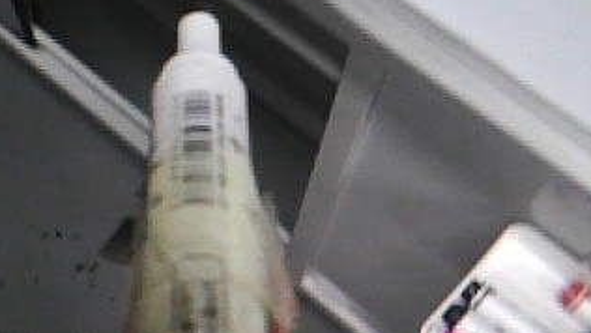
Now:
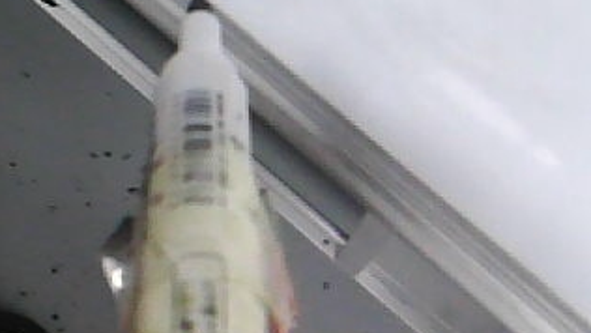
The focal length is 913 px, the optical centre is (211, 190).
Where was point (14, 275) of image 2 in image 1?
out of view
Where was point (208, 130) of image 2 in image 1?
moved
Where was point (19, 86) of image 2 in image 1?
out of view
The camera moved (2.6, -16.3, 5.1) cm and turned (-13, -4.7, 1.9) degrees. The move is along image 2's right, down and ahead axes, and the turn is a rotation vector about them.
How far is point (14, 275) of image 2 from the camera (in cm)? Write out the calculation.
Same point in image 1: out of view, so can't triangulate
Estimated depth ≈ 112.3 cm
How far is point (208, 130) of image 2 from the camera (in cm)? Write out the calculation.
Same point in image 1: it moved, so can't triangulate
Estimated depth ≈ 12.5 cm
